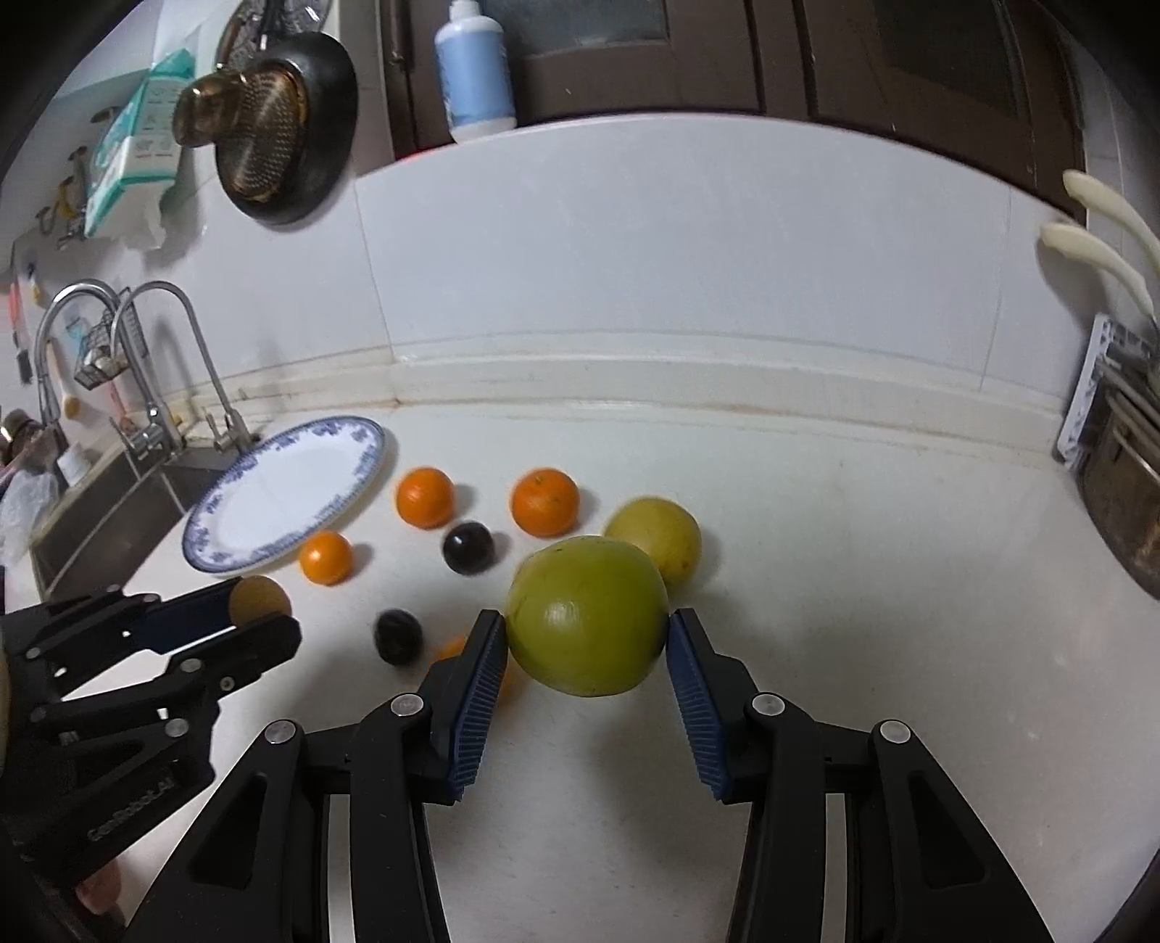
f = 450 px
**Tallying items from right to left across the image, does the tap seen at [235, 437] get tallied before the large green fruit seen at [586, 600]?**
no

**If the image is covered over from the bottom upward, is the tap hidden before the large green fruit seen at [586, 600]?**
no

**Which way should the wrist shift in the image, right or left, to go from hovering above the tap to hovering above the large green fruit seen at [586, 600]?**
right

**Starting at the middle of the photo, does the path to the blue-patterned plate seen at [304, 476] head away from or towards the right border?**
away from

